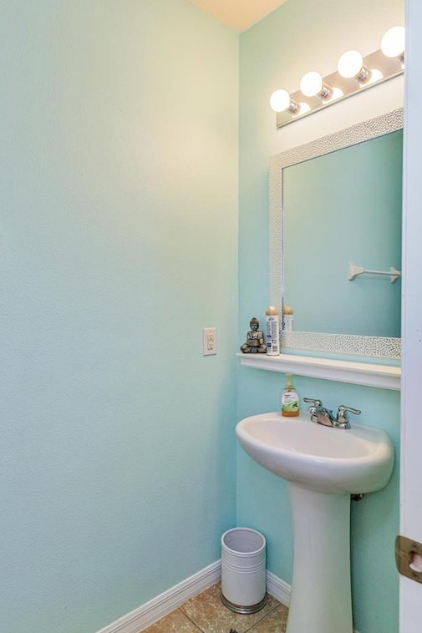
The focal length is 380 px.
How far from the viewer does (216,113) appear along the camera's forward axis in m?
1.72

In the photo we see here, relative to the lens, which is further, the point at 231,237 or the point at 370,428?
the point at 231,237

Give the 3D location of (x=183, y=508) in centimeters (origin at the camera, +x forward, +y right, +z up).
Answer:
(161, -12, -83)

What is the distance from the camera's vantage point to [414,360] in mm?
502

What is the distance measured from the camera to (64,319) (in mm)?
1266

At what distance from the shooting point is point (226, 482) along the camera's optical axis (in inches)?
70.5

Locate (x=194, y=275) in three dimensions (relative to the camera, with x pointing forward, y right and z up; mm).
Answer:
(1640, -74, 178)

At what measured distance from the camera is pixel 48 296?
1228 millimetres

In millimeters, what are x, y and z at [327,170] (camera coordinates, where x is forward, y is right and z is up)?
(1496, 454, 566)

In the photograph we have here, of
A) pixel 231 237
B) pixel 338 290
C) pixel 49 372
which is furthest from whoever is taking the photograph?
pixel 231 237

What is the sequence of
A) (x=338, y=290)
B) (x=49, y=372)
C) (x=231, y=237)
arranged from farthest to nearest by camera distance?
(x=231, y=237) → (x=338, y=290) → (x=49, y=372)

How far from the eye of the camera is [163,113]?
1524mm

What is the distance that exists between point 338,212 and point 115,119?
90 cm

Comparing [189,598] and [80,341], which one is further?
[189,598]

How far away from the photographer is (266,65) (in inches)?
66.5

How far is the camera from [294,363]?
1.47 m

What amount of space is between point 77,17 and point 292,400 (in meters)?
1.57

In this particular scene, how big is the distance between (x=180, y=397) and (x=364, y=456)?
2.48 feet

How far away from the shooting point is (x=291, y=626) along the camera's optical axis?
1258 mm

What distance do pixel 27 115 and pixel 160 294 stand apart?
74 cm

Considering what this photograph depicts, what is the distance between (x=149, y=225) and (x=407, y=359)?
3.86 ft

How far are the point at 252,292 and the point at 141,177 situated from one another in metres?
0.70

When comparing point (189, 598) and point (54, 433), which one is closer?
point (54, 433)
